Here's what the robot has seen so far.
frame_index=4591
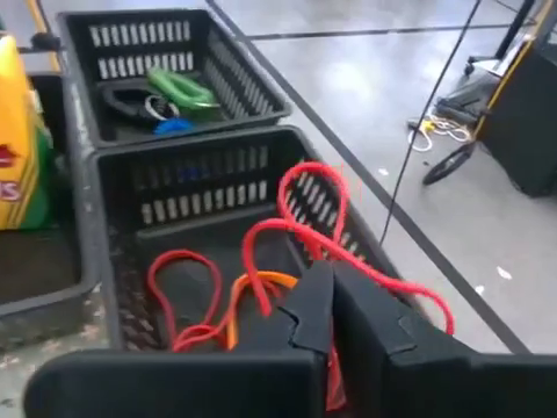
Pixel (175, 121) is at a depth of 0.28 metres.
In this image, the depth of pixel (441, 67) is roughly 2.86 metres.
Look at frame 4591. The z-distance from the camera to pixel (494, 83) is 2.63 metres.
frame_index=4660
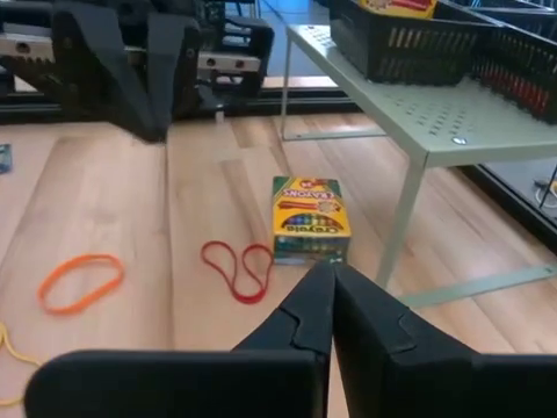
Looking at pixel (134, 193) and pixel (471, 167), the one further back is pixel (471, 167).
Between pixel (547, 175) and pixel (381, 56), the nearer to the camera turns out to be pixel (381, 56).
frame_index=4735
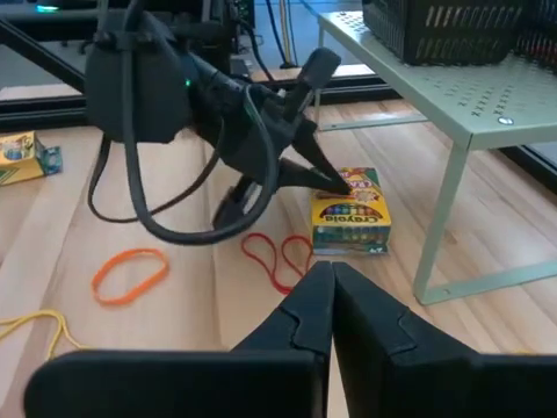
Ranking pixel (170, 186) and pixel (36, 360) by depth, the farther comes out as pixel (170, 186).
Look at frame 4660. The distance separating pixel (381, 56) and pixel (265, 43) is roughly 0.10 metres.
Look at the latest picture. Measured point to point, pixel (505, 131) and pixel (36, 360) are 0.35 metres apart.
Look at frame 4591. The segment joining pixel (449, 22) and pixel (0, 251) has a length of 4.33 metres.
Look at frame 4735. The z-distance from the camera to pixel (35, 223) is 0.39 metres.
